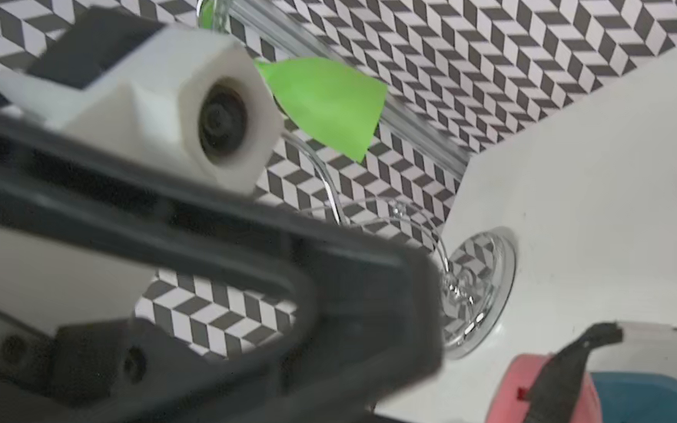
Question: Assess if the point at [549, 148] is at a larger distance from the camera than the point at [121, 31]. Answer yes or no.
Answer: yes

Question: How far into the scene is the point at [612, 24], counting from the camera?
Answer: Somewhere near 47.7 centimeters.

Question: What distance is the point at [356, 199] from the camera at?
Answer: 75.4 centimeters from the camera.

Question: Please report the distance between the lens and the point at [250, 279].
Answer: It's about 7.0 centimeters away.

